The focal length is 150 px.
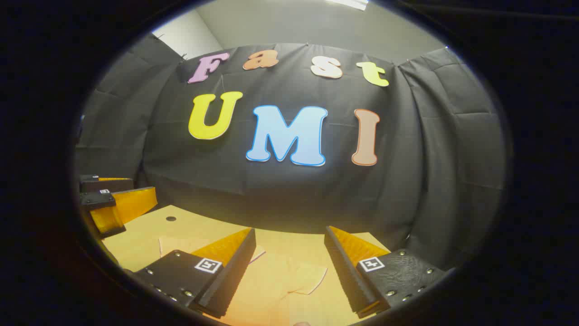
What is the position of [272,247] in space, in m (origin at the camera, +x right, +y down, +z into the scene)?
(-0.062, 0.331, 0.443)

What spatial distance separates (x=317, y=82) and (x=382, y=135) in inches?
18.12

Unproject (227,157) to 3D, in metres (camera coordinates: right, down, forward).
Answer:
(-0.283, -0.048, 0.613)

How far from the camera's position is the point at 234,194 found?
23.83 inches

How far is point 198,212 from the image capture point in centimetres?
59.7

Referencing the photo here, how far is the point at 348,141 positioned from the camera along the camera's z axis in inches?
24.33

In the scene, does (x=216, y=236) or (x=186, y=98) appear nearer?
(x=216, y=236)

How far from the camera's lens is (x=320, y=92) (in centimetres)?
63.1

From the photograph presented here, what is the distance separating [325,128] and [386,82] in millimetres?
623

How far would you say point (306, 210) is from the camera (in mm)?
616

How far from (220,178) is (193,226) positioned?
0.282 meters

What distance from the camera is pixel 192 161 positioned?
1.983 feet

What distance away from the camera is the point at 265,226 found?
606 mm

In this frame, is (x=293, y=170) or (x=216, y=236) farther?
(x=293, y=170)

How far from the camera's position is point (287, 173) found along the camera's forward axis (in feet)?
2.016

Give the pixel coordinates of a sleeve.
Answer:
[307,278]

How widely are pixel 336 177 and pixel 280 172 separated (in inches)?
9.81
